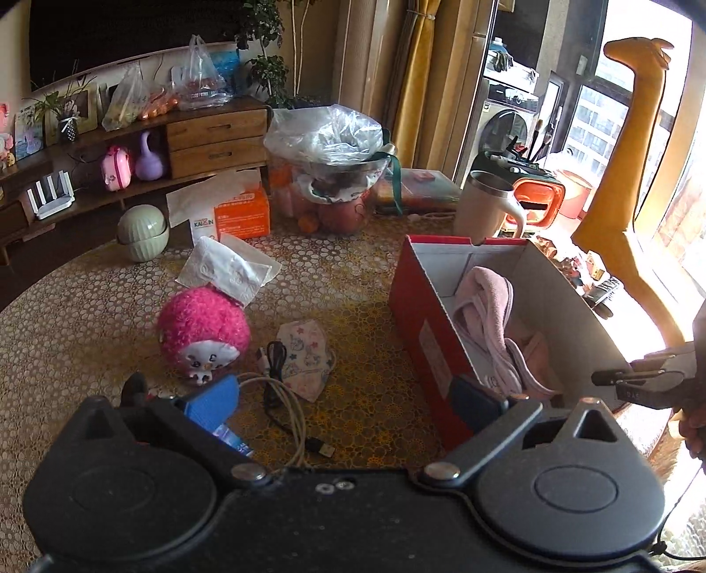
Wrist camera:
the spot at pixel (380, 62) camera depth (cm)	137.0
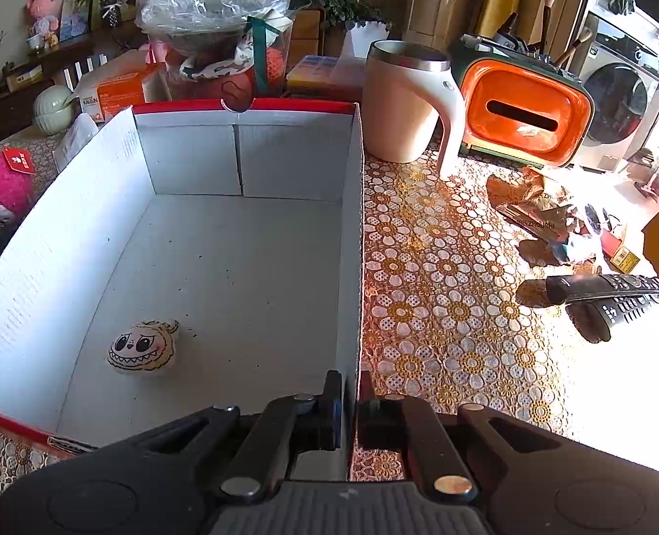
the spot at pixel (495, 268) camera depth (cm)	31.3
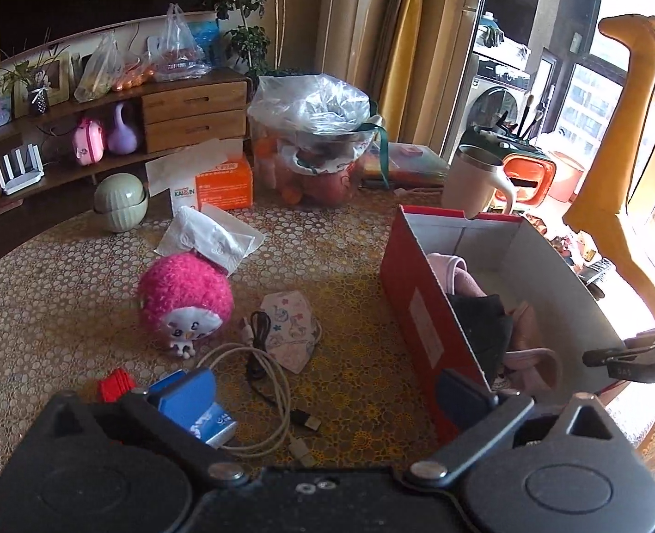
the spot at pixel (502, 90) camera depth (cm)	173.3
